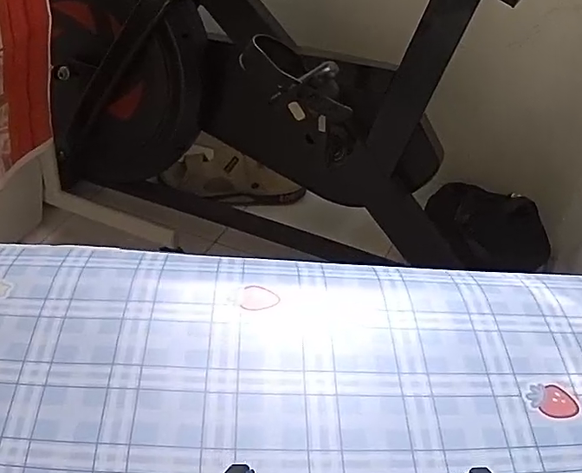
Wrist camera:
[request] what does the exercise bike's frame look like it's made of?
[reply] It looks like painted metal.
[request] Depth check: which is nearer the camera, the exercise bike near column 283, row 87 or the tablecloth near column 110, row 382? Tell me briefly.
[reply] Closer: the tablecloth
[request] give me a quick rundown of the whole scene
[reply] A surface covered in a light blue and white plaid cloth with strawberry prints fills the foreground, with a bright glare near its middle. Behind it is a dark exercise bike on a tiled floor, with a beige shoe under it and a black bag-like item to the right. There's a pale wall at the back and some orange-red fabric at the left edge.
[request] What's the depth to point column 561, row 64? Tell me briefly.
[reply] Maybe 1088 mm.
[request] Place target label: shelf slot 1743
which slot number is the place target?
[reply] Slot 1743
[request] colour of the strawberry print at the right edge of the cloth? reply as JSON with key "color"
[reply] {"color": "red"}
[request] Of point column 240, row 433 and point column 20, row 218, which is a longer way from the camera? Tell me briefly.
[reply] Probably point column 20, row 218.
